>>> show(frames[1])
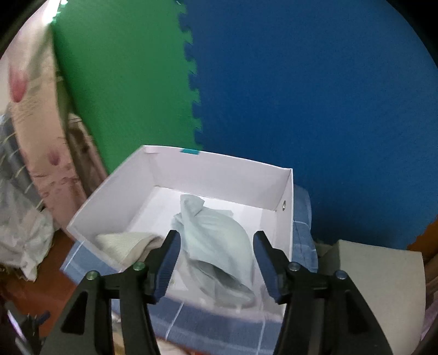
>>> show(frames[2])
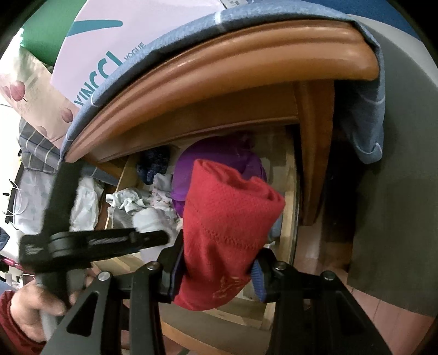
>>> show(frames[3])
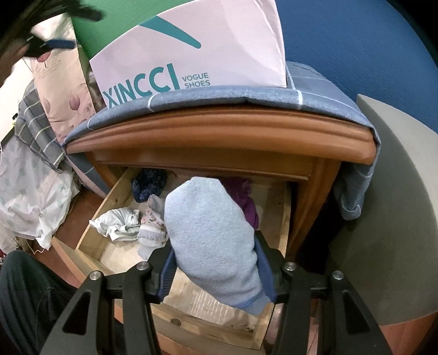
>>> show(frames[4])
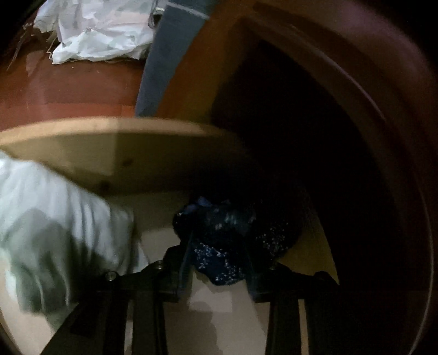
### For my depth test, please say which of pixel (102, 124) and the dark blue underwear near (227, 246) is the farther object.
The dark blue underwear near (227, 246)

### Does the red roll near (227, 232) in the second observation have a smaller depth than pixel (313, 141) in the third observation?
Yes

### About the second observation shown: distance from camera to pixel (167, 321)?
4.6 inches

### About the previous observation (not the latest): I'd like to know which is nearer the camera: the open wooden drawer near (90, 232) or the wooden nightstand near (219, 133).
The wooden nightstand

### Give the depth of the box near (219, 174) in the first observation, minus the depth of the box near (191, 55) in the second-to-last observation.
6.6 inches

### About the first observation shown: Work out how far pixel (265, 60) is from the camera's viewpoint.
9.3 inches

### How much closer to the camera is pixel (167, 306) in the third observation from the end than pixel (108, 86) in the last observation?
13.1 inches

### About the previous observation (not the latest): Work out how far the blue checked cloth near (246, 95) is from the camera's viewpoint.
4.1 inches

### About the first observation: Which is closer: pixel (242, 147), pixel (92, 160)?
Pixel (242, 147)

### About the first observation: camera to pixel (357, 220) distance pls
14.8 inches

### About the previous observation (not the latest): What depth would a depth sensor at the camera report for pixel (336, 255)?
11.0 inches

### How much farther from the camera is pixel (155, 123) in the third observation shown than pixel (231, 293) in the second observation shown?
1.6 inches

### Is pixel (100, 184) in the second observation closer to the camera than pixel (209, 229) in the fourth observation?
No

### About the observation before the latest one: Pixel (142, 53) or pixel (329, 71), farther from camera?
Pixel (329, 71)

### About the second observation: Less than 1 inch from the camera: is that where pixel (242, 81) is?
No

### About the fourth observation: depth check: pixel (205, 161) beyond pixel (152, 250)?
Yes

